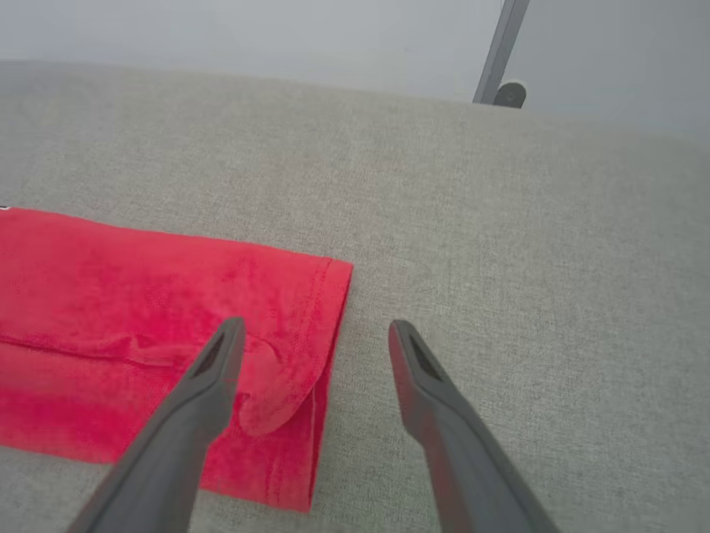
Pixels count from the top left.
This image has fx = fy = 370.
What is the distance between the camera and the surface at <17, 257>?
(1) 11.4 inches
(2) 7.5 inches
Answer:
2
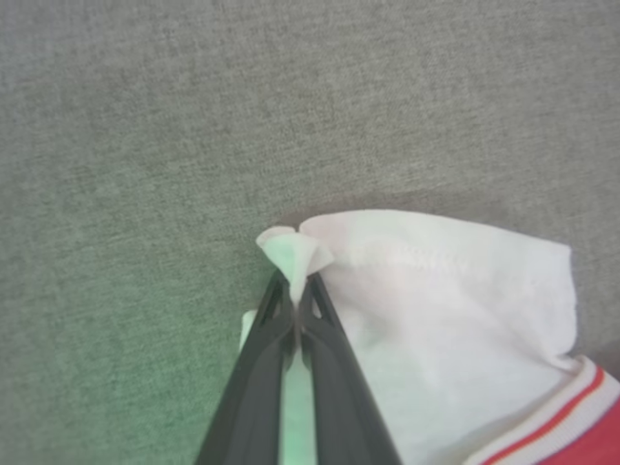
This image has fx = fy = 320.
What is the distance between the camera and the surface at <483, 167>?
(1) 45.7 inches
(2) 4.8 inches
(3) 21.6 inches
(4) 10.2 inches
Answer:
2
